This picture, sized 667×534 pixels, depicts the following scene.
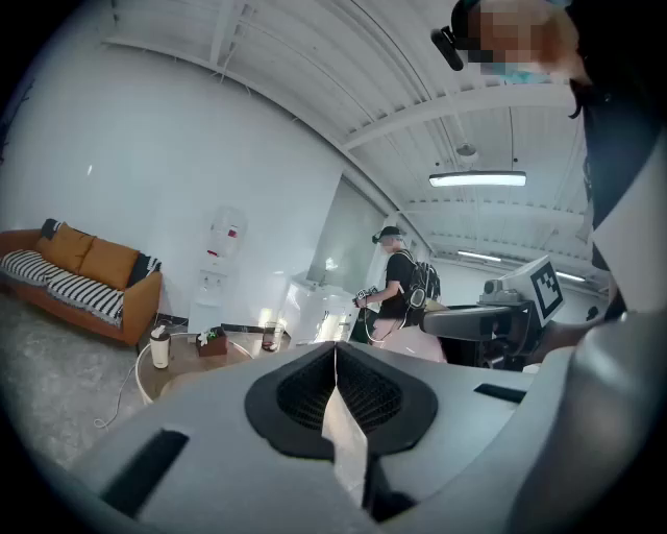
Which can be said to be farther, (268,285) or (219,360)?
(268,285)

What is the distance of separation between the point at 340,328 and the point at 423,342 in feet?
6.790

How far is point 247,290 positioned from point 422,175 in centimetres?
308.7

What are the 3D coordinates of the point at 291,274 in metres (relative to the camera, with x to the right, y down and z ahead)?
(-0.559, 0.119, 1.995)

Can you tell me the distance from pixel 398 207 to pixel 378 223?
1.888ft

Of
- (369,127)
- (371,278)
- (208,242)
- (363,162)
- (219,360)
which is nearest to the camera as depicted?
(219,360)

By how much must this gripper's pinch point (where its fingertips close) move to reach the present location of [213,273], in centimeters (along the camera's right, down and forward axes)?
(-105.8, 1.7, 105.5)

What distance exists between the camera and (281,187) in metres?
1.713

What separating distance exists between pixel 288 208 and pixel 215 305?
1.328m

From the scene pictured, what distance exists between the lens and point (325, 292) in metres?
1.896

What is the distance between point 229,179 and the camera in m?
1.340

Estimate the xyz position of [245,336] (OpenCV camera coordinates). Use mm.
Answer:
(-1066, 849, 1646)

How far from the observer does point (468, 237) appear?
11.381 ft

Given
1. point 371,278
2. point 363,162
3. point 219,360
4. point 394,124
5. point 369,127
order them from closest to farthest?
1. point 219,360
2. point 394,124
3. point 369,127
4. point 363,162
5. point 371,278

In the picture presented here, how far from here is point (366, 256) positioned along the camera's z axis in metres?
3.147

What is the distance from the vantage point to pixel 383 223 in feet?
11.038

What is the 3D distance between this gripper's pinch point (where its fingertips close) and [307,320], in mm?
1687

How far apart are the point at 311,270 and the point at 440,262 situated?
16.117 feet

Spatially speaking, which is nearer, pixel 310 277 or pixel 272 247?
pixel 272 247

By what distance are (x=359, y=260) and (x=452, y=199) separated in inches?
86.74

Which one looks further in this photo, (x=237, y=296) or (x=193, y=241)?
(x=237, y=296)

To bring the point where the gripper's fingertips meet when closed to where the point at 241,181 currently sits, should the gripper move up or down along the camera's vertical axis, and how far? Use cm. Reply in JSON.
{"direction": "up", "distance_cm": 94.9}

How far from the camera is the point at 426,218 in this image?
3.495 meters

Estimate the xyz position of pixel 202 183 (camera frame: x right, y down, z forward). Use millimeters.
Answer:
(-1301, -819, 1176)

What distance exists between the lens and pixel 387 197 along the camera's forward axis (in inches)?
119.26

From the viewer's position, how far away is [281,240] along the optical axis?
1837 mm

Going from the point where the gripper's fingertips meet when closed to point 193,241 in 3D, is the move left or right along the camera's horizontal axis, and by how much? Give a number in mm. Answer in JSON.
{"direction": "left", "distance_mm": 1396}
